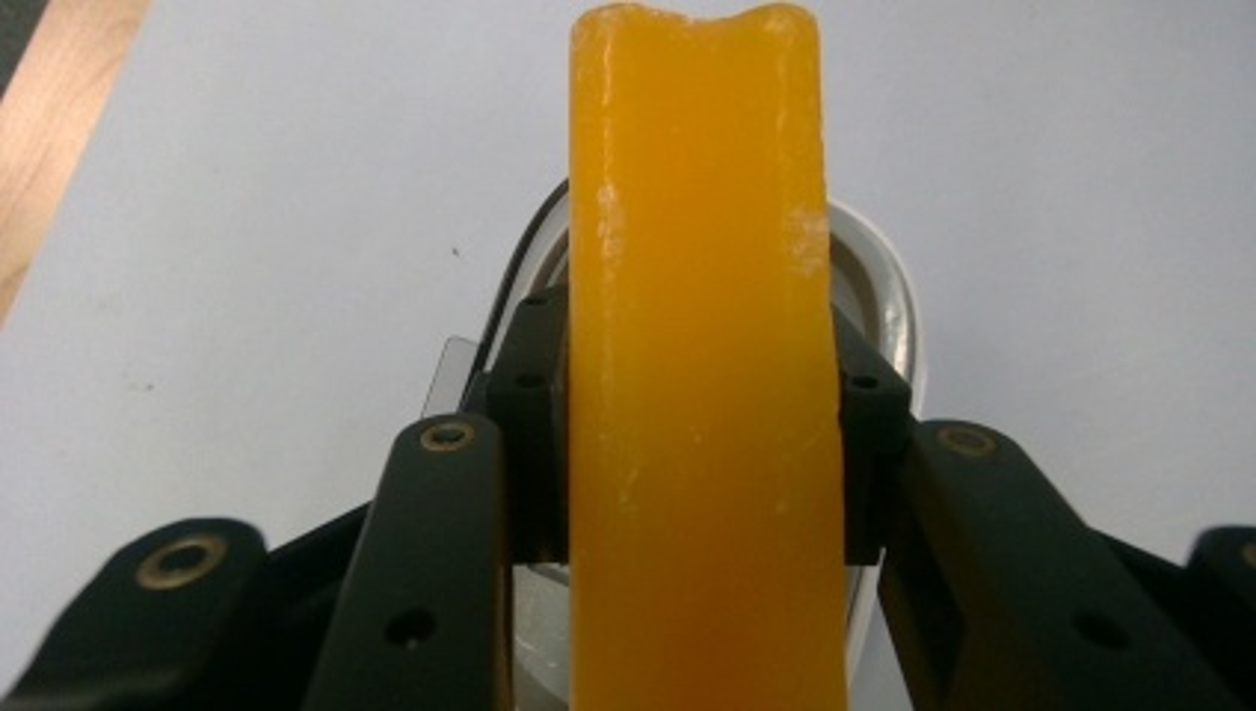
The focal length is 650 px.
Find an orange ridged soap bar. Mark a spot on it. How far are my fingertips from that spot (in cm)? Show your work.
Where the fingertips would meet: pixel (656, 328), depth ≈ 10.8 cm
Orange ridged soap bar: pixel (709, 570), depth ≈ 7.5 cm
Forward = object depth - fingertip depth = 7.5 - 10.8 = -3.3 cm
Right of the fingertips ≈ 0.5 cm
Down from the fingertips ≈ 3.0 cm
Straight-line distance = √(forward² + right² + down²) = √((-3.3)² + 0.5² + 3.0²) = 4.5 cm
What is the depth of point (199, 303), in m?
0.197
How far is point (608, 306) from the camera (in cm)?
7.9
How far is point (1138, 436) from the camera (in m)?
0.170
